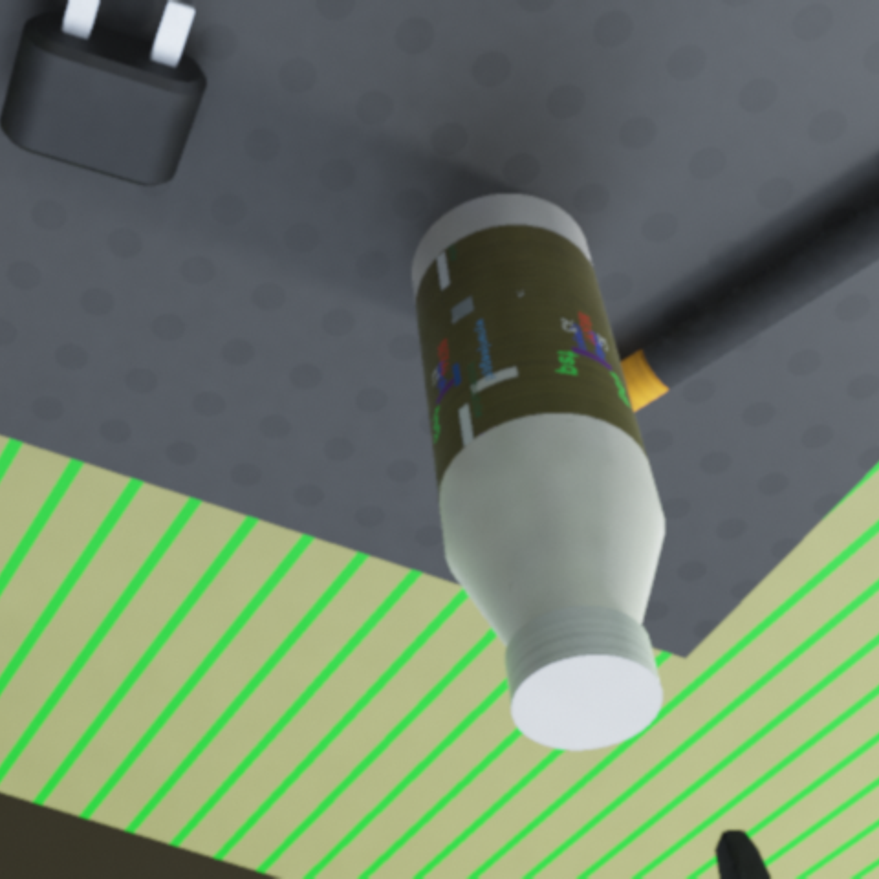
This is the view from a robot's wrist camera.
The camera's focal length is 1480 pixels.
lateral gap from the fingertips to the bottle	6.1cm to the right.
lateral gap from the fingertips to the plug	3.8cm to the left.
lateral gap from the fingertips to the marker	15.3cm to the right.
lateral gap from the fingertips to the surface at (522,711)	5.4cm to the right.
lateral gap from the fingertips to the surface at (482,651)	7.6cm to the right.
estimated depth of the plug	35.4cm.
